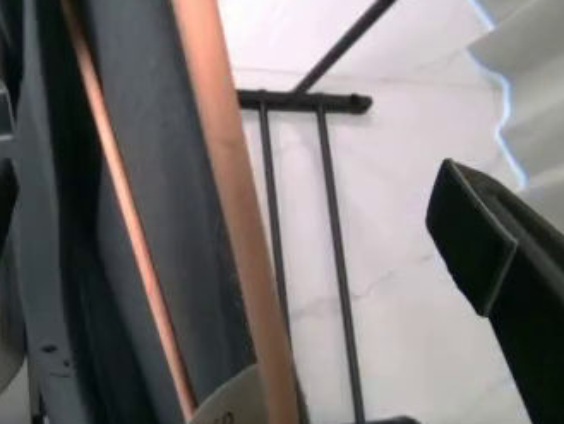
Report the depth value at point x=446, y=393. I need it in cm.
Approximately 126.3 cm
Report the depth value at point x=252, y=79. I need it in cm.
Approximately 125.5 cm
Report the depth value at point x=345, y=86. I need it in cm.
Approximately 134.4 cm
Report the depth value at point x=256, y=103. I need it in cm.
Approximately 121.8 cm
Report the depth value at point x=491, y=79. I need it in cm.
Approximately 150.5 cm
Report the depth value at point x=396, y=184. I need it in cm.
Approximately 133.5 cm
